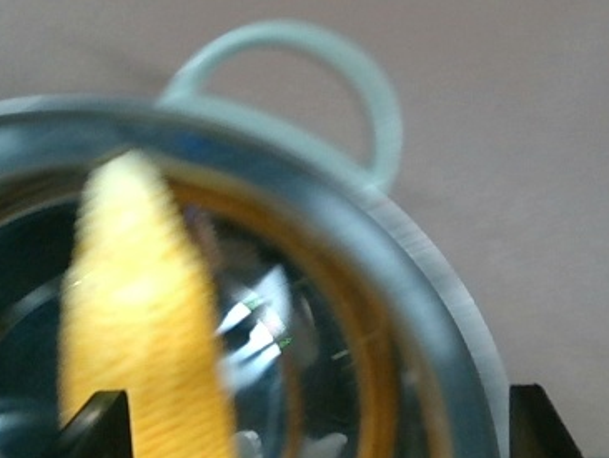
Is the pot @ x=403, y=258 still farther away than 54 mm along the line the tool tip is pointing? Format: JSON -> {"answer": false}
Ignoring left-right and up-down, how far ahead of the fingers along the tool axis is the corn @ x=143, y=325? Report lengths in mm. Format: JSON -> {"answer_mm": 19}
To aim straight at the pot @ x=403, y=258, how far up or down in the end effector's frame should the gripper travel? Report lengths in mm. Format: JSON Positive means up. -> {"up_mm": 28}
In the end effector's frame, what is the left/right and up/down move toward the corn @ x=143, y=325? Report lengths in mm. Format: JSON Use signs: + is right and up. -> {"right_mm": -51, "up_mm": 11}
